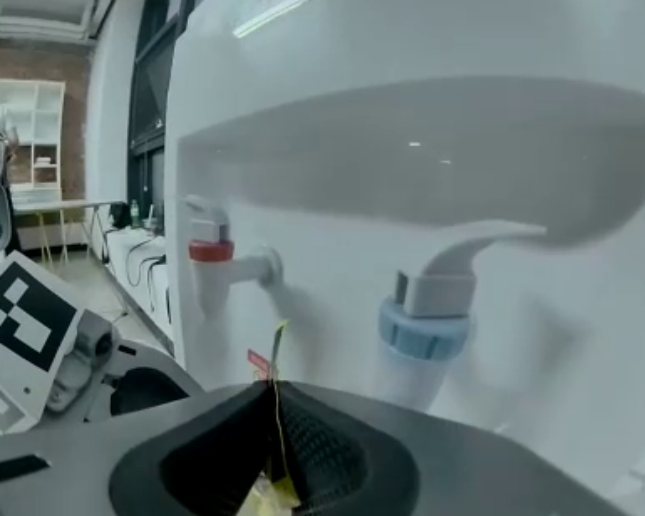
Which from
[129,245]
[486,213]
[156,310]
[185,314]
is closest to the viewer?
[486,213]

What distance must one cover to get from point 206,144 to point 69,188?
343.8 centimetres

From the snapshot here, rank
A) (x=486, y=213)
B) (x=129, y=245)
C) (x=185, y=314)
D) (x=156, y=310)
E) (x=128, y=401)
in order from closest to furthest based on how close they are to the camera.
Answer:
1. (x=486, y=213)
2. (x=128, y=401)
3. (x=185, y=314)
4. (x=156, y=310)
5. (x=129, y=245)

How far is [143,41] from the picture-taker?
158.6 centimetres

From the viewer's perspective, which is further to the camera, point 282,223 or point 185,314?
point 185,314

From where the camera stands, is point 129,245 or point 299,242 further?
point 129,245

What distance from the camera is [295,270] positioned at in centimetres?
15.4

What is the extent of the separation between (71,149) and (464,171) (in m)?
3.627

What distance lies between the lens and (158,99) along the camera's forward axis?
151.5 cm

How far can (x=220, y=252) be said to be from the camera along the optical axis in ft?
0.409

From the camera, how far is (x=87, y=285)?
1.509m

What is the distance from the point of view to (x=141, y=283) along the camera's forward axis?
1099 mm

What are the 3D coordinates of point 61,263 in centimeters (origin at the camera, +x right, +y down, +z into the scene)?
(-270.9, 6.7, 179.0)

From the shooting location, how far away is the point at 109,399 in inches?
4.73

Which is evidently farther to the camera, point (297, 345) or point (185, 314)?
point (185, 314)

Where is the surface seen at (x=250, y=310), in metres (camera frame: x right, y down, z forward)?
(-0.054, 0.040, 0.183)

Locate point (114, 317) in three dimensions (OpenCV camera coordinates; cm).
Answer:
(-129.4, 39.0, 123.9)

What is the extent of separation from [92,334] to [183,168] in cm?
13.6

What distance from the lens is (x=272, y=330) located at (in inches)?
6.76

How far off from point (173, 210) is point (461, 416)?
225 mm

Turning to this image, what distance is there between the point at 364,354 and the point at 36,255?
146.25 inches

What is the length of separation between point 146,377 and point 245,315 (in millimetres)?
98

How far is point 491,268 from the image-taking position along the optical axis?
0.304 ft
